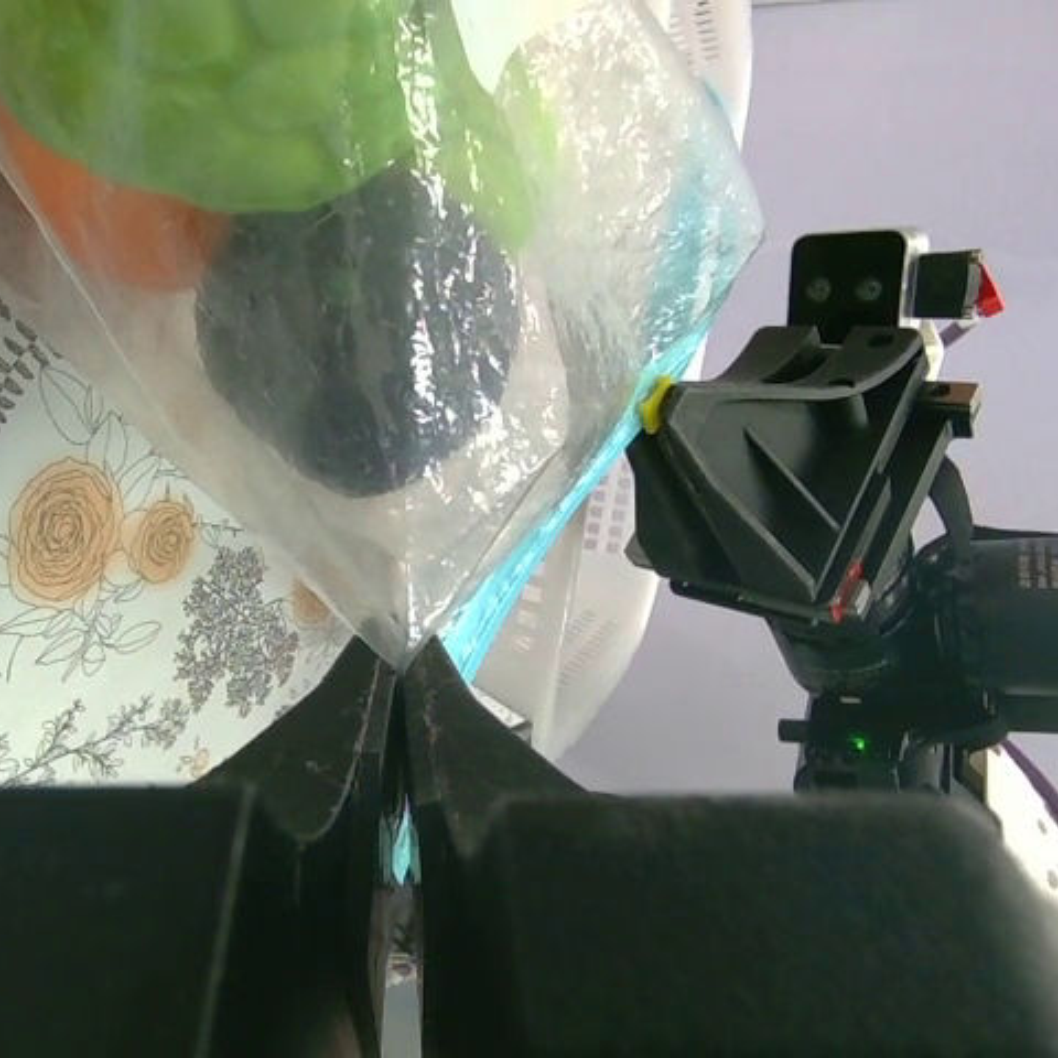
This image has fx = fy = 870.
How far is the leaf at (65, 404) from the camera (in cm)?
22.1
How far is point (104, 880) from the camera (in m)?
0.031
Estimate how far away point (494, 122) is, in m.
0.121
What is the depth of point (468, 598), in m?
0.132
